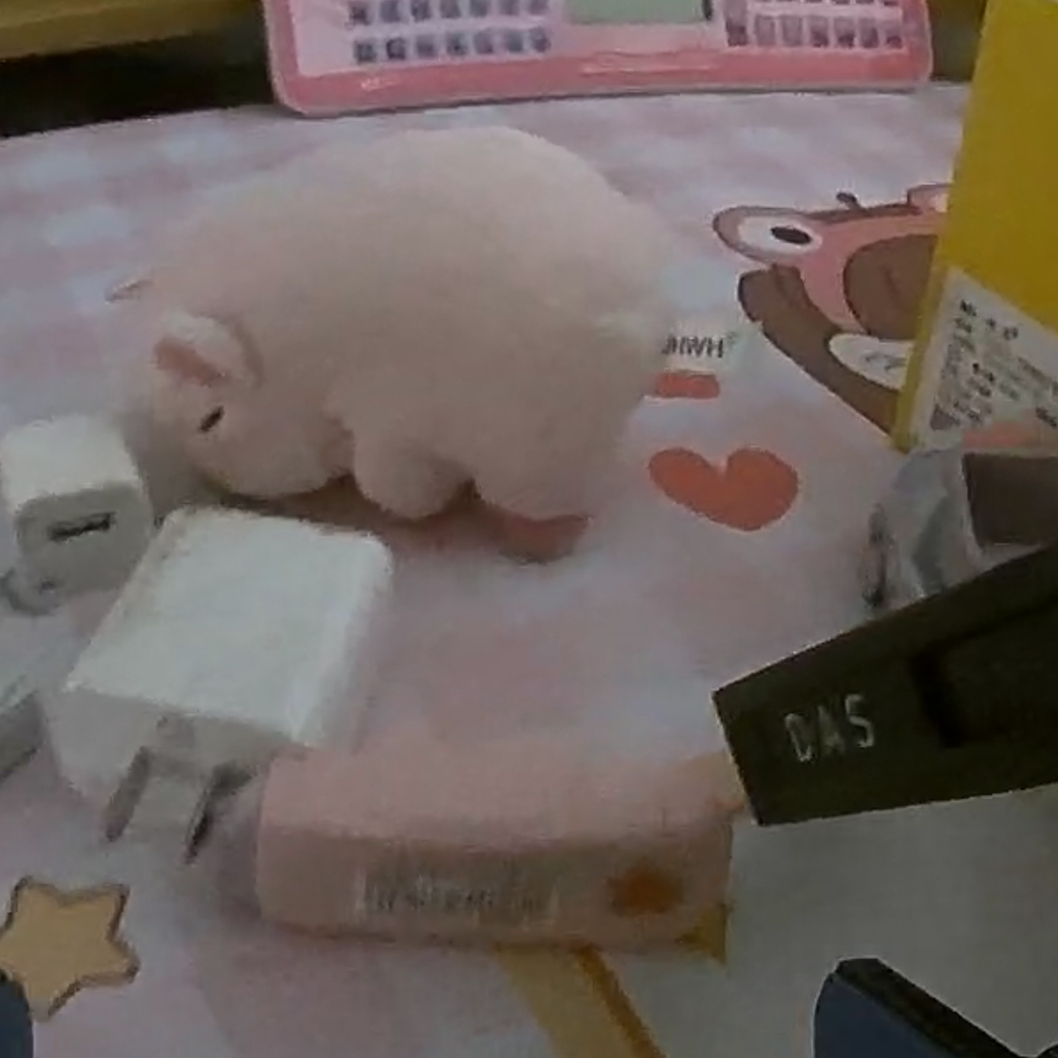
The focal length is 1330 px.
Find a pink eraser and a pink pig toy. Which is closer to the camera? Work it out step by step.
Pink eraser: pixel (428, 842), depth: about 18.3 cm
Pink pig toy: pixel (419, 320), depth: about 24.1 cm
Compare the depths: 18.3 < 24.1
Answer: pink eraser
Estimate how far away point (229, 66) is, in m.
0.54
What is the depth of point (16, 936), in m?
0.19
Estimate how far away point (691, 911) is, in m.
0.19
